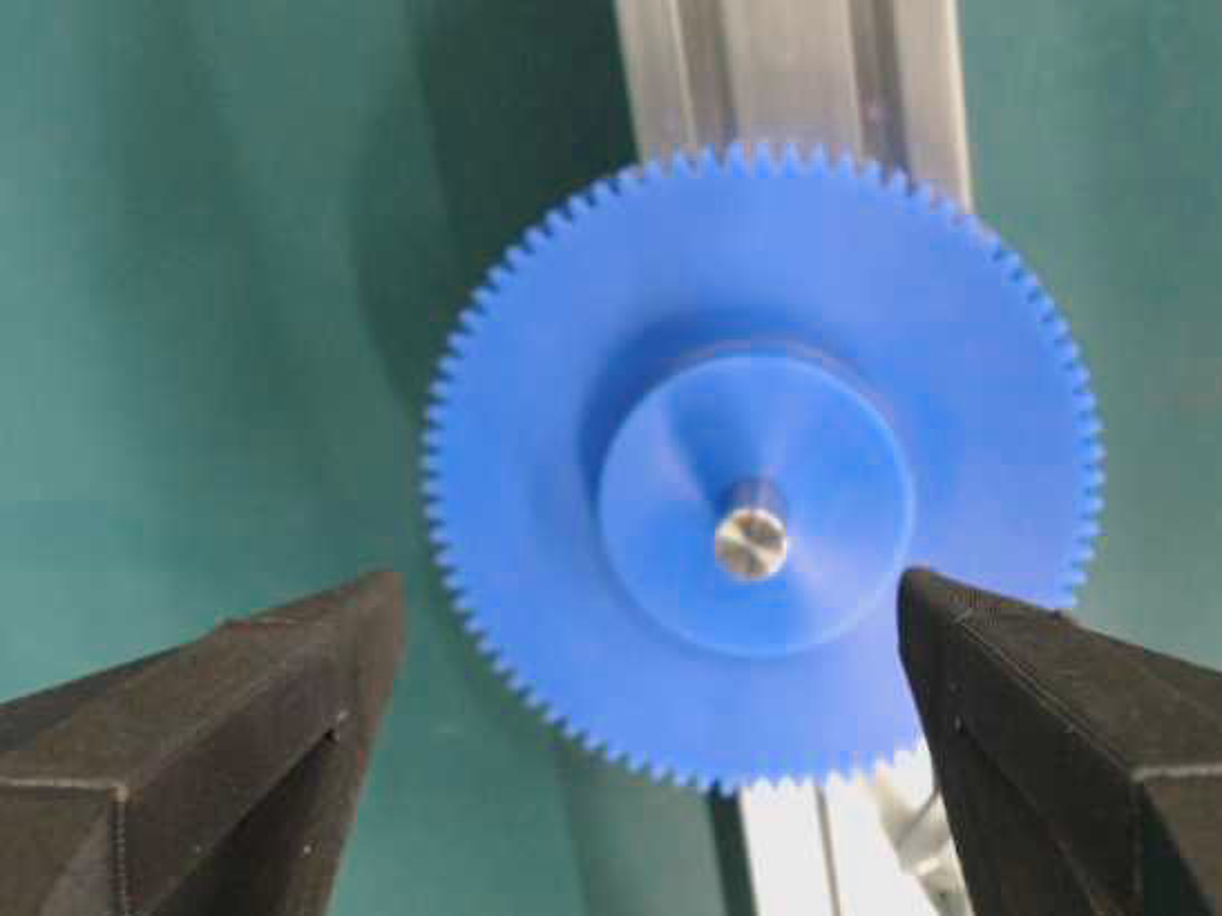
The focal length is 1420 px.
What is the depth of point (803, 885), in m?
0.329
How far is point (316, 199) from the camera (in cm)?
32.1
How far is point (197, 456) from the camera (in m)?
0.341
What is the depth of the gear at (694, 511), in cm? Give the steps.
Physical size ≈ 12.9 cm
Edge pixels: (511, 677), (998, 239)
Size in pixels = √((998 - 511)² + (677 - 239)²) = 655 px
Depth = focal length × physical size / size in pixels = 1420 × 12.9 / 655 = 28.0 cm
